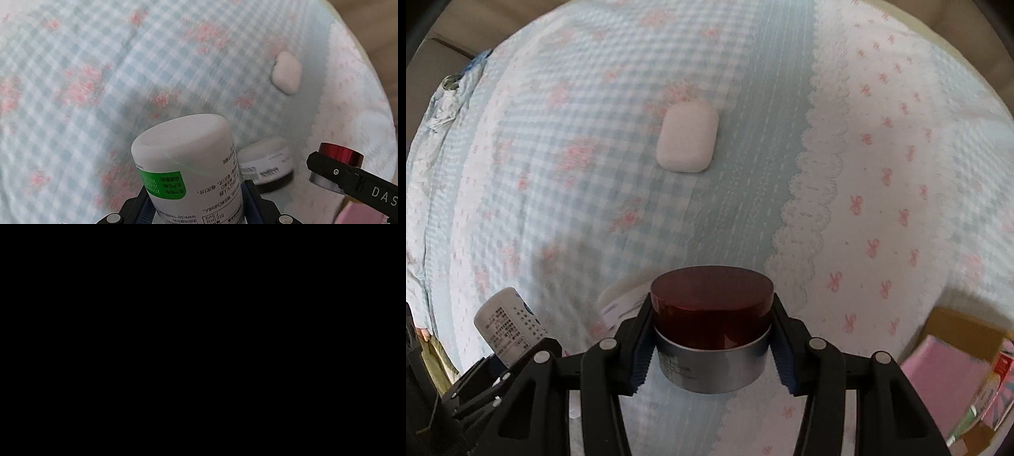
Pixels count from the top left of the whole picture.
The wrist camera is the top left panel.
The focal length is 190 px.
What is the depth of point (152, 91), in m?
0.166
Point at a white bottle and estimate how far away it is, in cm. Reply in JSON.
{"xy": [192, 187], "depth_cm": 7.5}
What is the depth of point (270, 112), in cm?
21.4
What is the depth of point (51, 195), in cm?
12.3
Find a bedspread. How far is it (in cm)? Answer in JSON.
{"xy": [77, 70], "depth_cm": 14.1}
